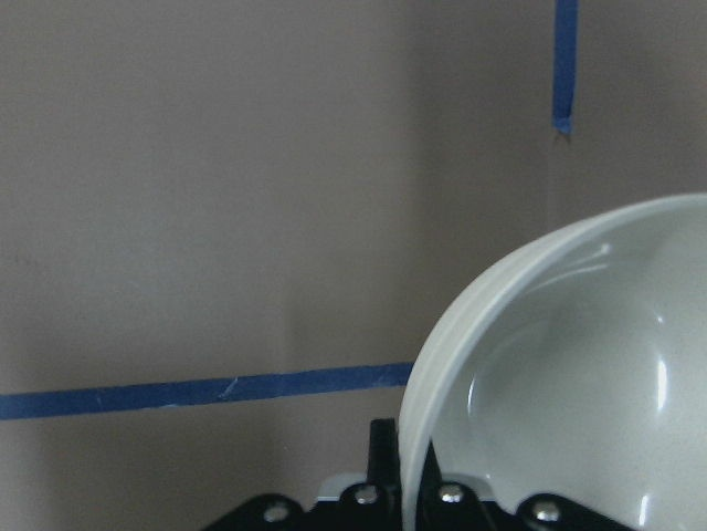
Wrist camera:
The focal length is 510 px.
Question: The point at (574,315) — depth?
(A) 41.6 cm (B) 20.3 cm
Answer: (B)

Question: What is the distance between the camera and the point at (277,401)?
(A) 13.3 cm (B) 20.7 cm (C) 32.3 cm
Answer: (B)

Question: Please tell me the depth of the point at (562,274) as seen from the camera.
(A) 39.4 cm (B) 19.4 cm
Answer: (B)

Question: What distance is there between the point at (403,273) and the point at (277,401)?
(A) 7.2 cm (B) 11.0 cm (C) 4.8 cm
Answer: (A)

